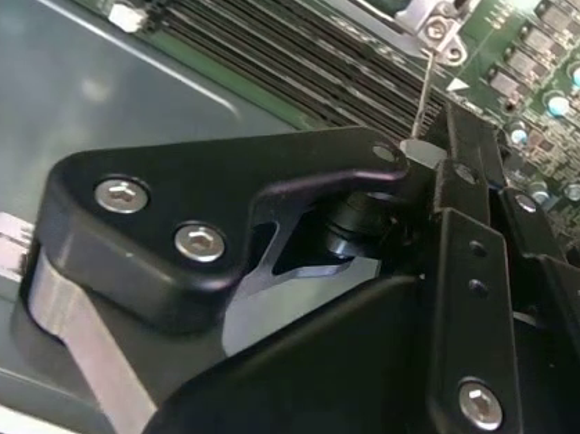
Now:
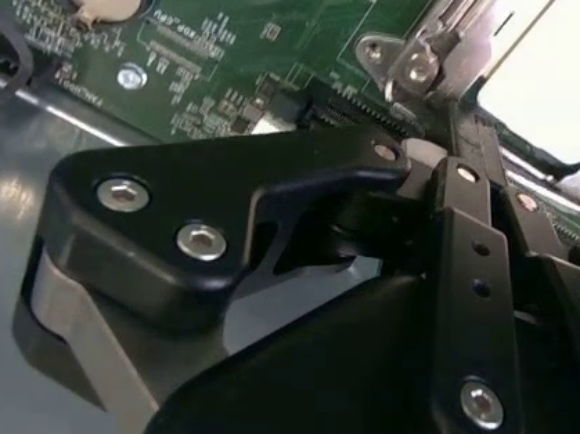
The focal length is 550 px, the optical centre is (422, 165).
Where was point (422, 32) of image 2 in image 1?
out of view
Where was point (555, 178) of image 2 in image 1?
[392, 16]
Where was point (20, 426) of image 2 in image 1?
out of view
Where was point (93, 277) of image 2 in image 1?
on the gripper
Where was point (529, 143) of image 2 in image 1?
out of view
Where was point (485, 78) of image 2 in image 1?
out of view
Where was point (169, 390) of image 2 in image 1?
on the gripper
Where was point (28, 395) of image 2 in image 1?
out of view
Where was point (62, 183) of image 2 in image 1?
on the gripper
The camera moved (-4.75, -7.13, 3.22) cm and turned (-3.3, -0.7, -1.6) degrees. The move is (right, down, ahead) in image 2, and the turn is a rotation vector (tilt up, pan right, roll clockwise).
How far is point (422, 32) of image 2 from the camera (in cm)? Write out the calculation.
In image 1: out of view, so can't triangulate
Estimated depth ~ 14.4 cm
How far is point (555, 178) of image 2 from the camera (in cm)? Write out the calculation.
In image 1: (392, 16)
Lens distortion: small
Without the rotation = (392, 16) rotated by (3.3, 0.7, 1.6) degrees = (403, -19)
Parallax in y = -19 - 178 = -197 px
Pixels from centre = -19 - 165 = -184 px
Depth = (focal length * move down - pixels from centre * move ahead) / parallax = (550 * (-7.13) - (-184) * 3.22) / (-197) = (-3921.5 - (-592.48)) / (-197) = -3329.02 / (-197) = 16.9 cm
